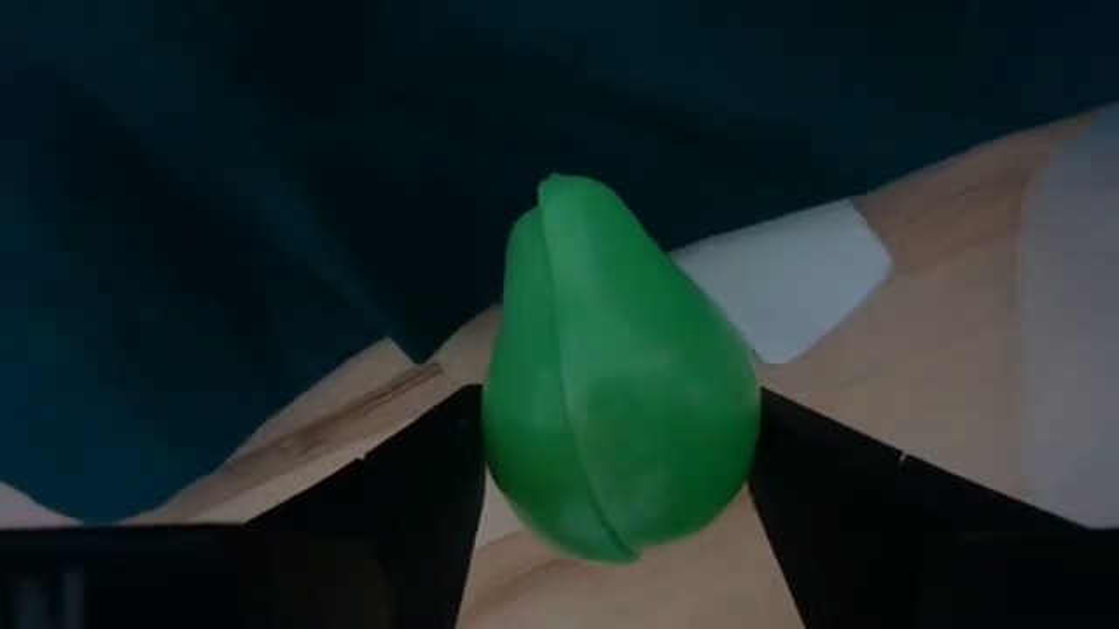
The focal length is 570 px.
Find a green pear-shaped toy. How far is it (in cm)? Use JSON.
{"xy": [623, 400], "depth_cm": 8.0}
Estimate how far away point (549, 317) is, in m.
0.082
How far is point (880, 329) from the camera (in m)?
0.130
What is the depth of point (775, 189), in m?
0.112
